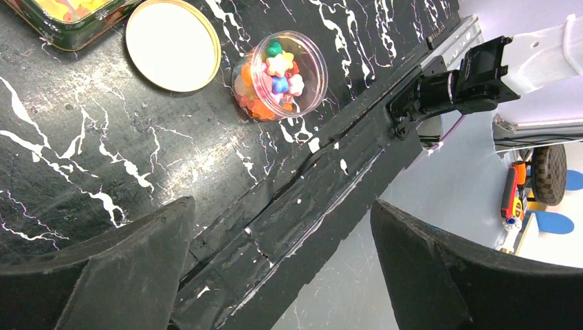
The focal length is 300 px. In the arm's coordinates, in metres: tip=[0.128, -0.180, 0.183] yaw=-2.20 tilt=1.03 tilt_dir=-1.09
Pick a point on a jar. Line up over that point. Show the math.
Jar: at (268, 104)
Going straight down, the gripper lands at: (177, 186)
Offset right in the picture: about 0.067 m
Offset up in the picture: about 0.077 m
Picture right, in the arm's axes = (cos(yaw), sin(yaw)) = (cos(-2.20), sin(-2.20)) = (-0.589, -0.808)
Picture up, in the arm's axes = (-sin(yaw), cos(yaw)) = (0.808, -0.589)
Move = offset right * picture right + offset up * picture up = 0.067 * (-0.589, -0.808) + 0.077 * (0.808, -0.589) = (0.023, -0.099) m
Target = tip + move = (0.128, -0.180) + (0.023, -0.099) = (0.151, -0.279) m
Distance to move = sqrt(0.023^2 + (-0.099)^2) = 0.102 m
Already lined up (within 0.02 m)? 0.102 >= 0.02, so no
